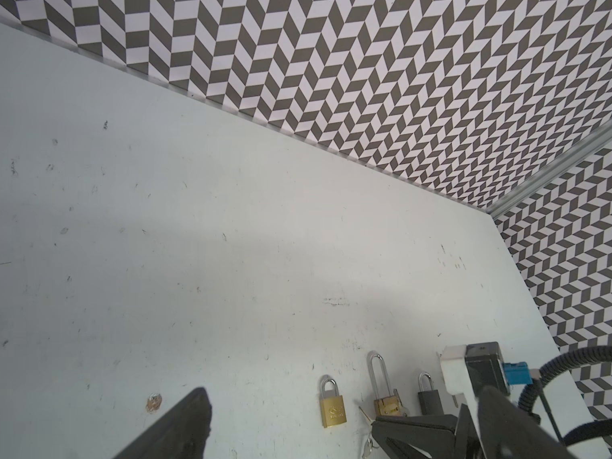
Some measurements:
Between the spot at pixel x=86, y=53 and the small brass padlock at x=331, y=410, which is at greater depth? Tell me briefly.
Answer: The spot at pixel x=86, y=53, I'd say.
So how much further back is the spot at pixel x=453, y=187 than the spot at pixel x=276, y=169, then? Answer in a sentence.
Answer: It's 24.5 cm deeper.
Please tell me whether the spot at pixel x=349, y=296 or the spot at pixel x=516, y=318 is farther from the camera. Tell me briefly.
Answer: Probably the spot at pixel x=516, y=318.
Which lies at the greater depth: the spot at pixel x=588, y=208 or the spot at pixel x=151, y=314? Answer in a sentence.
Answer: The spot at pixel x=588, y=208 is the farther one.
